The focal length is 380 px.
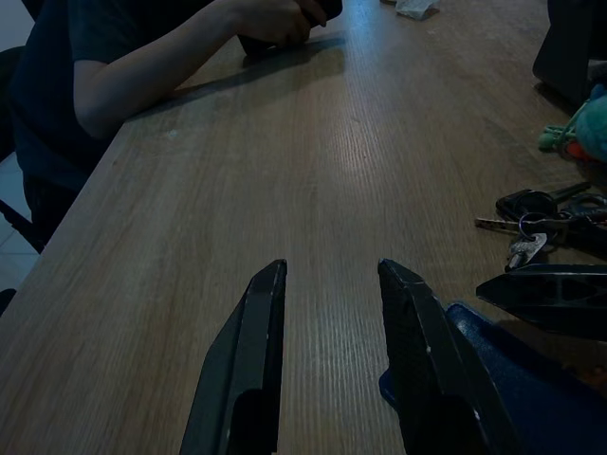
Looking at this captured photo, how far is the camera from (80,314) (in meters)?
0.306

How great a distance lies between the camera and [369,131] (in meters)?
0.407

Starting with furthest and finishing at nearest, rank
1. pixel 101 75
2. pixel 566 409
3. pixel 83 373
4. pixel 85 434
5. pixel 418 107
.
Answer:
pixel 101 75, pixel 418 107, pixel 83 373, pixel 85 434, pixel 566 409

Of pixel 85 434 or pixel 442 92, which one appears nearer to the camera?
pixel 85 434

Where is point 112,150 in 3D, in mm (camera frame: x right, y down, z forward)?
(-252, -104, 492)

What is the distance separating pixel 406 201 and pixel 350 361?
15.1cm

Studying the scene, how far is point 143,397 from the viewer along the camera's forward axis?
245 millimetres

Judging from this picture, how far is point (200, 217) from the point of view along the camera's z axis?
0.361 meters

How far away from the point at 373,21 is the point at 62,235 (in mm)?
570

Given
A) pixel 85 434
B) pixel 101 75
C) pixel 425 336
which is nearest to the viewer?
pixel 425 336

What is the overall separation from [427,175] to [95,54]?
51.7 centimetres

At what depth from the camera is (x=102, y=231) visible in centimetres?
37.7

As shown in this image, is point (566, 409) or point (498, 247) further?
point (498, 247)

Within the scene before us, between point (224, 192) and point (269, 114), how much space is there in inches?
5.86

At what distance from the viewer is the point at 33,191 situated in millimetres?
829

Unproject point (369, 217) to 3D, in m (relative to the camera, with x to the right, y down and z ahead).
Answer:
(0.056, -0.009, 0.318)

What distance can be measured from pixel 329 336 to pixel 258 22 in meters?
0.468

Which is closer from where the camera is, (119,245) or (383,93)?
(119,245)

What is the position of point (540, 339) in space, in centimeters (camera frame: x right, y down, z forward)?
(14.1, 6.6, 22.1)

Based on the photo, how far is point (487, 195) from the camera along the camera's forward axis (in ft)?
1.022

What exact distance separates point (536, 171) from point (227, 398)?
0.344 metres

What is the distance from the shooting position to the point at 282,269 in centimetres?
10.3

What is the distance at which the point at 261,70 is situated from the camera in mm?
571
